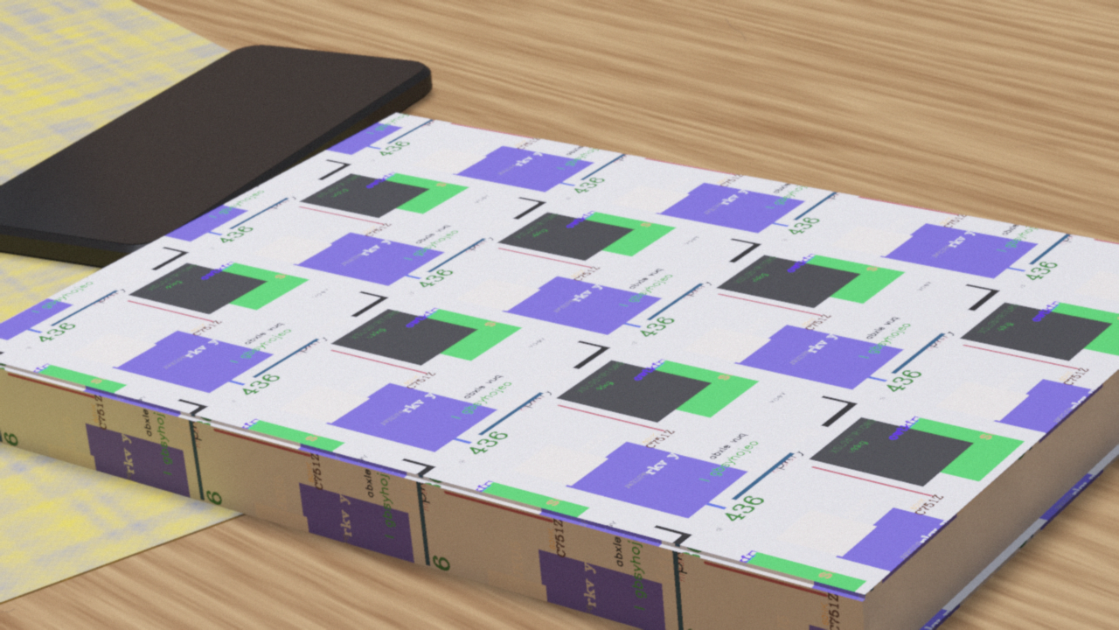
> What's the depth of the point at (505, 147) in this frame?
(A) 8 centimetres
(B) 36 centimetres
(C) 16 centimetres
(D) 78 centimetres
D
> Compare the depth of the point at (217, 108) and the point at (402, 199); which is closer to the camera?
(A) the point at (217, 108)
(B) the point at (402, 199)
B
> The phone located at (198, 149) or the point at (138, 410), which one's closer?
(A) the point at (138, 410)
(B) the phone located at (198, 149)
A
> What depth does the camera see the point at (518, 461) at?
(A) 34 centimetres
(B) 61 centimetres
B
> At what distance from the camera does the point at (101, 148) appear?
(A) 118 centimetres
(B) 84 centimetres
B
> For this image, determine the depth of the point at (684, 133).
(A) 84 centimetres
(B) 170 centimetres
A
